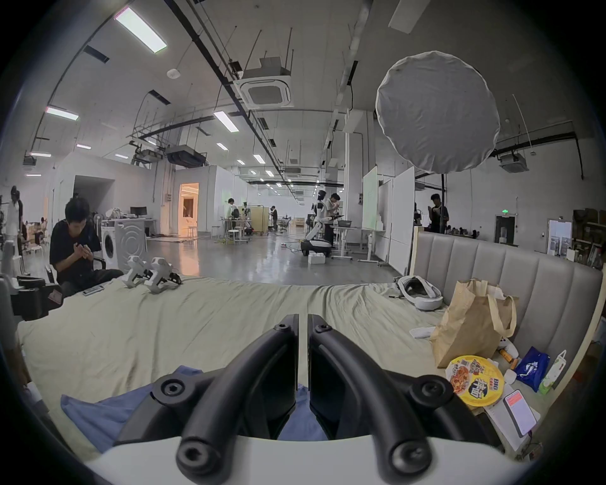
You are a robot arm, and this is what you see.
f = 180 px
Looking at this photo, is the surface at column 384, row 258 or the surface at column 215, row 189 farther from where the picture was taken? The surface at column 215, row 189
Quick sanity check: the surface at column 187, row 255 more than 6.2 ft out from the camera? Yes
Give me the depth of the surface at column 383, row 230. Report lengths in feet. 11.7 ft
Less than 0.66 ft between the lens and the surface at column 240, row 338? No
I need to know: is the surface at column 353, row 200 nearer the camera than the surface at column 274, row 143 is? Yes
